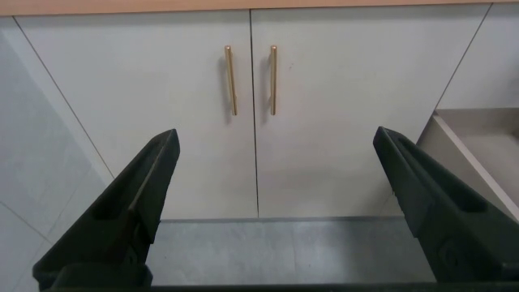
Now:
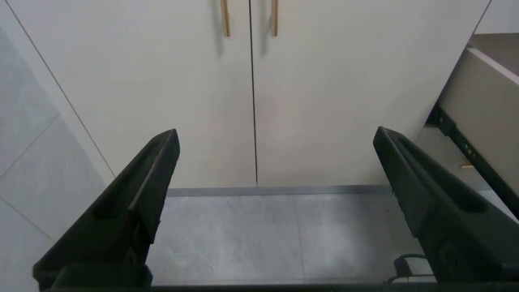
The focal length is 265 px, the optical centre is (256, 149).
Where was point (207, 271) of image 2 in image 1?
out of view
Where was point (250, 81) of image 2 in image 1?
[252, 141]
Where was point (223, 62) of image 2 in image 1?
[230, 128]
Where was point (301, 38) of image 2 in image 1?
[295, 112]
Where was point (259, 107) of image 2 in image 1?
[260, 159]
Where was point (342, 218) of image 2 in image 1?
[334, 244]
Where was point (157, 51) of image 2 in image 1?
[176, 120]
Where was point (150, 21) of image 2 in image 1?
[171, 100]
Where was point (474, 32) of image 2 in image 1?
[439, 106]
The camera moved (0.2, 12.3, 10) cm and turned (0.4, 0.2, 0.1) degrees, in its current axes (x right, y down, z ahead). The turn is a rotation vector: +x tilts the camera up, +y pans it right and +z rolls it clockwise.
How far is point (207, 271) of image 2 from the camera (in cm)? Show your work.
Same point in image 1: out of view, so can't triangulate
Depth ≈ 70.6 cm
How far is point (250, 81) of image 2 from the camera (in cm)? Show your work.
Same point in image 1: (252, 141)
Lens distortion: small
With the camera's turn undone = (252, 141) rotated by (-0.4, -0.2, -0.1) degrees = (251, 143)
Disparity in y = 143 − 81 = 62 px
Pixels from centre = 143 − 149 = -6 px
Depth = (focal length × move down − pixels from centre × move ahead) ÷ disparity = (265 × 12.3 − (-6) × 10) ÷ 62 = (3259.5 − (-60)) ÷ 62 = 3319.5 ÷ 62 = 53.5 cm
